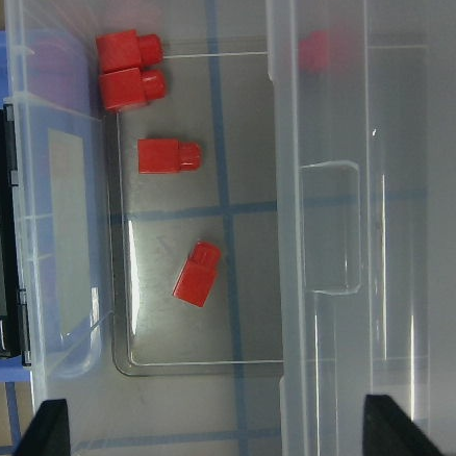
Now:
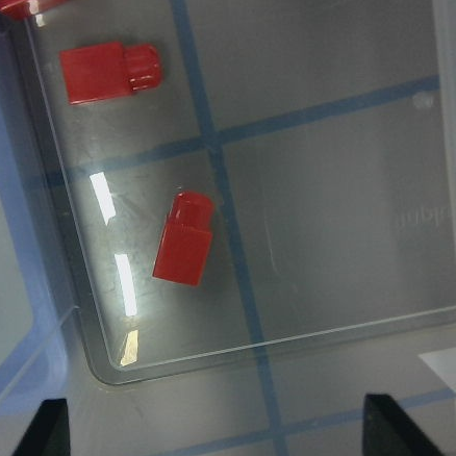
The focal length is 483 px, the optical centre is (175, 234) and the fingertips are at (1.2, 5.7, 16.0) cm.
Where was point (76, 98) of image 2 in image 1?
[143, 169]
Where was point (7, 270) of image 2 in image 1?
[84, 271]
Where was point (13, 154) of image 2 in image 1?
[95, 199]
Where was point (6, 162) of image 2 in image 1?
[92, 203]
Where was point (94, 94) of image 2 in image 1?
[155, 169]
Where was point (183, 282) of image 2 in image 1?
[193, 304]
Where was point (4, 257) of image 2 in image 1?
[84, 263]
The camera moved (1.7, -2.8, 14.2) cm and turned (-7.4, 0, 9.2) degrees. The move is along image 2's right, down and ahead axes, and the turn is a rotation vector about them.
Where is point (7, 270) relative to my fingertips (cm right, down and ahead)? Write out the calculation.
Match in image 1: (84, 271)
Lens distortion: small
With the camera's turn undone = (84, 271) rotated by (7.4, 0, -9.2) degrees = (86, 223)
Parallax in x = 86 − 7 = 79 px
Pixels from centre = 86 − 175 = -89 px
Depth = (focal length × move right − pixels from centre × move ahead) ÷ parallax = (483 × 1.7 − (-89) × 14.2) ÷ 79 = (821.1 − (-1263.8)) ÷ 79 = 2084.9 ÷ 79 = 26.4 cm
Right of the camera = (x − centre x) × depth ÷ focal length = (7 − 175) × 26.4 ÷ 483 = -9.2 cm
Down from the camera = (y − centre y) × depth ÷ focal length = (270 − 234) × 26.4 ÷ 483 = 2.0 cm
From the fingertips = (right, down, depth) − fingertips = (-9.2, 2.0, 26.4) − (1.2, 5.7, 16.0) = (-10.4, -3.7, 10.4) cm
Would the fingertips close on that exact spot? no
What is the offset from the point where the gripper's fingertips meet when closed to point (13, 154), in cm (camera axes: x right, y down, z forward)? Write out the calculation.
Match in image 1: (95, 199)
Lens distortion: small
With the camera's turn undone = (95, 199) rotated by (7.4, 0, -9.2) degrees = (84, 149)
Parallax in x = 84 − 13 = 71 px
Pixels from centre = 84 − 175 = -91 px
Depth = (focal length × move right − pixels from centre × move ahead) ÷ parallax = (483 × 1.7 − (-91) × 14.2) ÷ 71 = (821.1 − (-1292.2)) ÷ 71 = 2113.3 ÷ 71 = 29.8 cm
Right of the camera = (x − centre x) × depth ÷ focal length = (13 − 175) × 29.8 ÷ 483 = -10.0 cm
Down from the camera = (y − centre y) × depth ÷ focal length = (154 − 234) × 29.8 ÷ 483 = -4.9 cm
From the fingertips = (right, down, depth) − fingertips = (-10.0, -4.9, 29.8) − (1.2, 5.7, 16.0) = (-11.2, -10.6, 13.8) cm
Would the fingertips close on that exact spot? no
